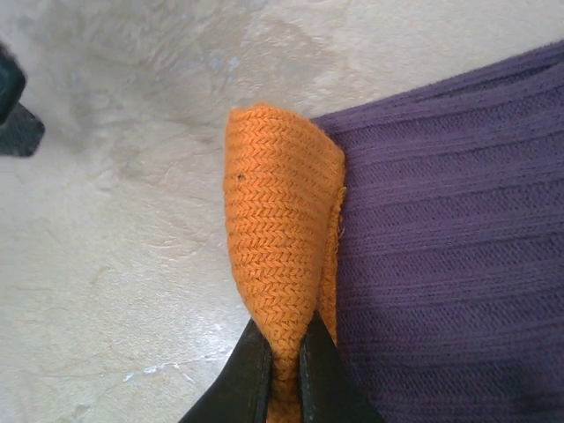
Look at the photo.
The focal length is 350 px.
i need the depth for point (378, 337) 9.7 centimetres
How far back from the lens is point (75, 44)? 19.8 centimetres
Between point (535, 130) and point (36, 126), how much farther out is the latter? 4.3 centimetres
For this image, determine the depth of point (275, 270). 7.8 centimetres
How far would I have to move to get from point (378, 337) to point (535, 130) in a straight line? 7.4 centimetres
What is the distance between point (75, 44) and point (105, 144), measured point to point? 8.1 centimetres
